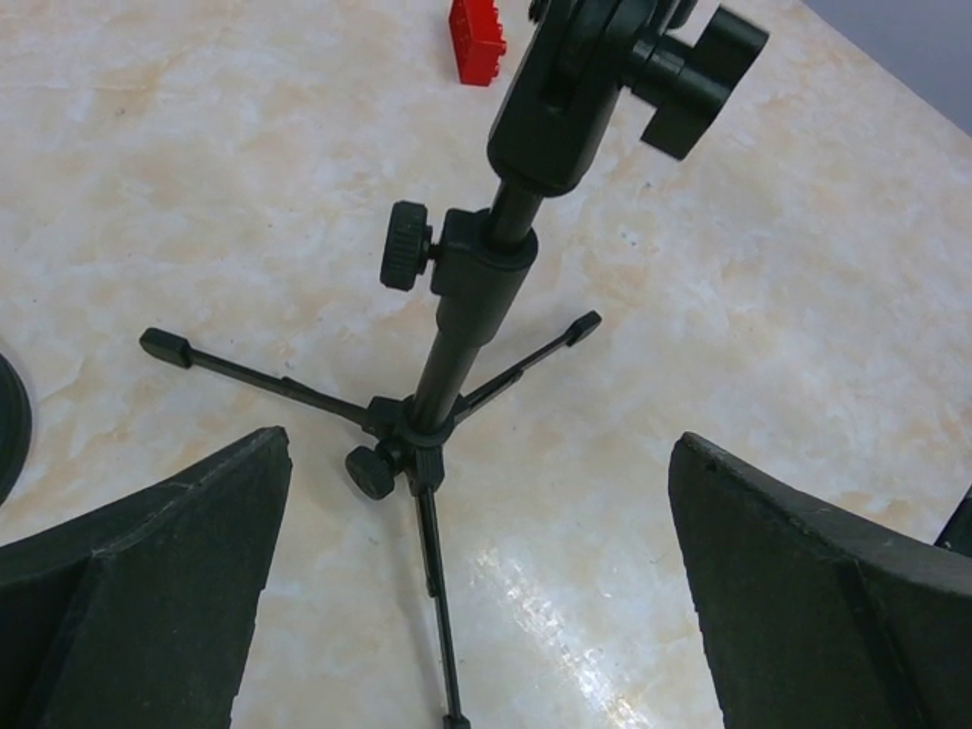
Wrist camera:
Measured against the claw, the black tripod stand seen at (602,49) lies right.
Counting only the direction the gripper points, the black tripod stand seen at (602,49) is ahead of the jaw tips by 1.4 inches.
